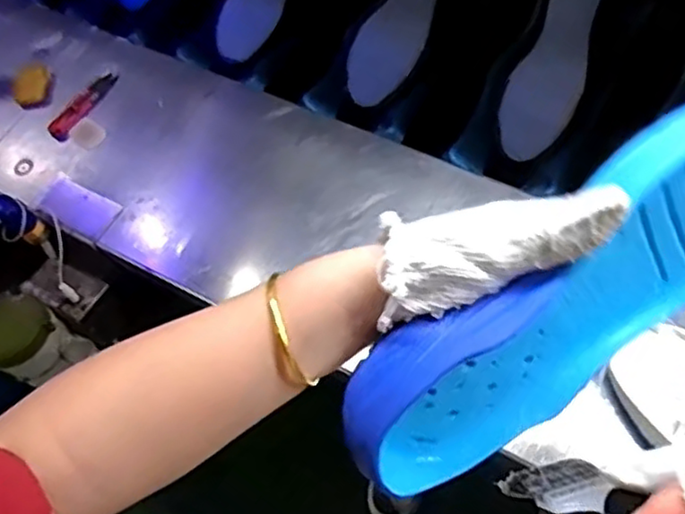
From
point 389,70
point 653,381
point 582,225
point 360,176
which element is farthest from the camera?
point 389,70

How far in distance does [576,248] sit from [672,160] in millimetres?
58

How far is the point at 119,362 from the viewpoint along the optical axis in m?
0.342

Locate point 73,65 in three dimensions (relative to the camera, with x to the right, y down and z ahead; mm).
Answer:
(-321, -231, 831)

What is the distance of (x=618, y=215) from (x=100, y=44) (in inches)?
28.95

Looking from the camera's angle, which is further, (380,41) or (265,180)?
(380,41)

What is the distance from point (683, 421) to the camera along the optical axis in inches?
19.86

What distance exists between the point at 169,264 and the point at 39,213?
0.143 m

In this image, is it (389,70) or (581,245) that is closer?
(581,245)

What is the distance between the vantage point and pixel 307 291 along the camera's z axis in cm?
33.2

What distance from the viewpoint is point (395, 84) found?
2.583ft

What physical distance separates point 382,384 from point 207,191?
44.5cm

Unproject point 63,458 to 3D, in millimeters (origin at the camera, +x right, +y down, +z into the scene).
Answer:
(-131, 95, 338)

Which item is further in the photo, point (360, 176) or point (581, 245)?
point (360, 176)

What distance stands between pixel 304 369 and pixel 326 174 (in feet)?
1.259

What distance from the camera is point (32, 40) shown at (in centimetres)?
89.2

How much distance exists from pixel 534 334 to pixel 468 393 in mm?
46

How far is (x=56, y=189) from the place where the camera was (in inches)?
28.89

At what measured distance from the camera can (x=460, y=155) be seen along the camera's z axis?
2.378 feet

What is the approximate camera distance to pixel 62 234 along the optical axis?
70.0cm

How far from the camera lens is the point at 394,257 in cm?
31.7

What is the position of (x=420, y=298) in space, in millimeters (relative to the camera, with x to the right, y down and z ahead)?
(38, 19, 318)

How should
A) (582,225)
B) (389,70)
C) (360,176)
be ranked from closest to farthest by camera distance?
(582,225) < (360,176) < (389,70)
